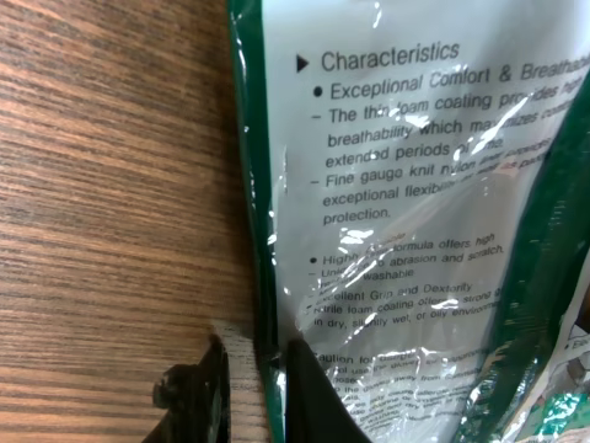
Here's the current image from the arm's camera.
- required lateral move for the package located at column 408, row 97: Right.
- required vertical TCP shift to the package located at column 408, row 97, wrist frame: 62 mm up.
